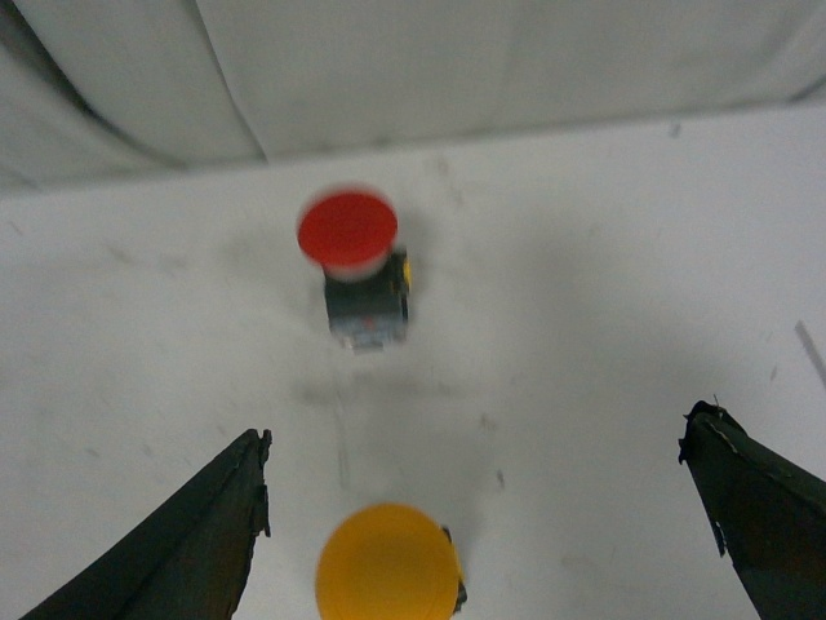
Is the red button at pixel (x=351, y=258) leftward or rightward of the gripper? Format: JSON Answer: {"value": "left"}
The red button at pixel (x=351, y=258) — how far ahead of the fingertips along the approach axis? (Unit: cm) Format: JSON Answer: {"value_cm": 8.7}
